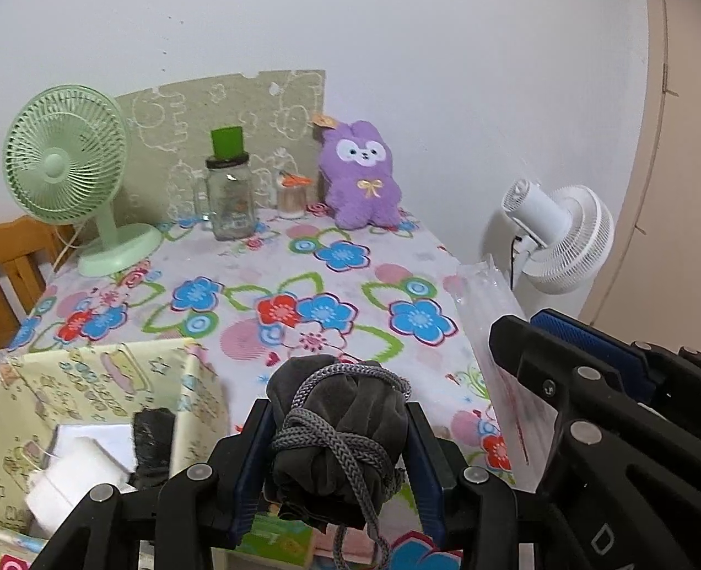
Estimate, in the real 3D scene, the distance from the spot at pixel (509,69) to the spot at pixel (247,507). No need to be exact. 36 inches.
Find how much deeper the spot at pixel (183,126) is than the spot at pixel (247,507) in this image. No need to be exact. 19 inches.
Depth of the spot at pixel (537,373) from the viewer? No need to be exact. 3 inches.
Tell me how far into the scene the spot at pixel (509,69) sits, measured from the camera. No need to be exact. 25 inches.
